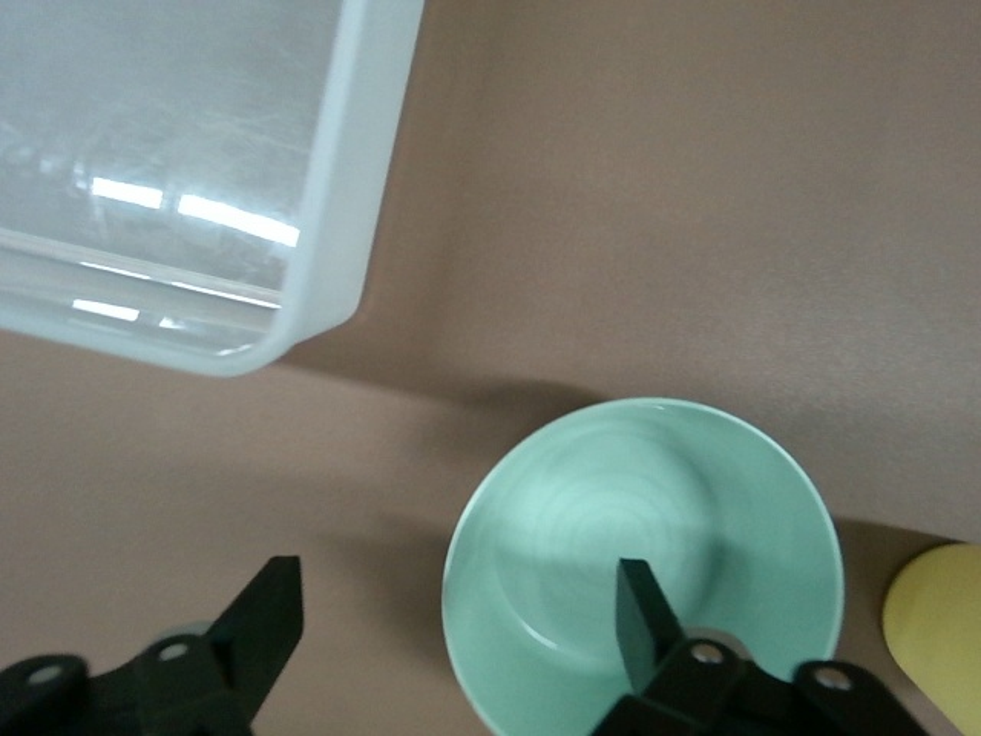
find the forward offset of the bowl near 644,537 from the fingertips along the approach axis
Spell it out. six centimetres
The yellow cup near 938,629 within 11 centimetres of the fingers' ends? Return a boolean. false
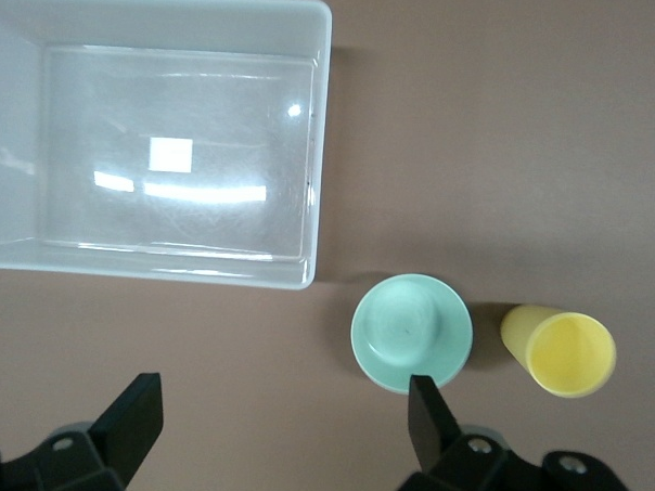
find the forward offset of the cup from the fingertips along the approach axis
Spell it out. twenty-five centimetres
The bowl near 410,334 within 20 centimetres of the fingers' ends? Return a boolean. false
